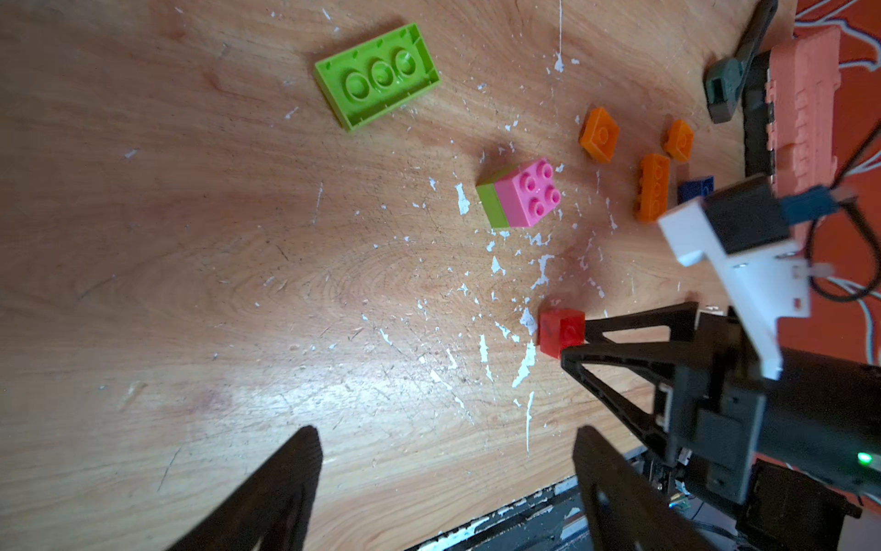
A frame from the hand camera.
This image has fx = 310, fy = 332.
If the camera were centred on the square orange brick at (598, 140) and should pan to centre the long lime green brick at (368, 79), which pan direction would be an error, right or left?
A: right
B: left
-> A: right
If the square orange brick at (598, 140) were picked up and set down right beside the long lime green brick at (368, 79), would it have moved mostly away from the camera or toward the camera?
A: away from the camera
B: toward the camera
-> B: toward the camera
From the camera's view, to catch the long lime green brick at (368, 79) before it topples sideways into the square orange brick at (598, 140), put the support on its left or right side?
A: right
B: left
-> A: right
